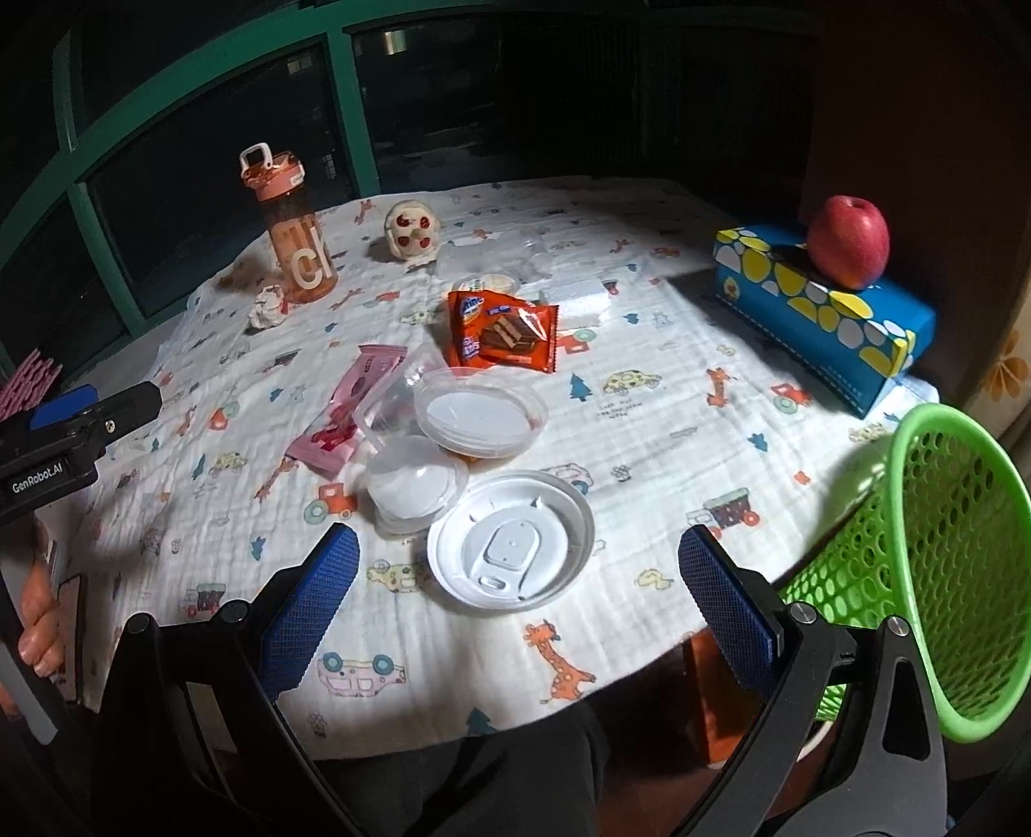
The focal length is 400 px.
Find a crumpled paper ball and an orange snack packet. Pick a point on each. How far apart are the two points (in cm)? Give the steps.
Crumpled paper ball: at (268, 310), depth ≈ 41.9 cm
Orange snack packet: at (503, 329), depth ≈ 34.0 cm
Offset across the image ≈ 30.9 cm
Depth offset = 41.9 − 34.0 = 7.9 cm
Total distance = √(offset across the image² + depth offset²) = √(30.9² + 7.9²) = 31.9 cm
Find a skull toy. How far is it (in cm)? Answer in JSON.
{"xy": [413, 229], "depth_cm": 48.1}
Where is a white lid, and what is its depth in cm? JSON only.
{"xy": [513, 557], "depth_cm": 22.0}
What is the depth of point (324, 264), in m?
0.465
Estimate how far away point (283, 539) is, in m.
0.241
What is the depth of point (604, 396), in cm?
30.9
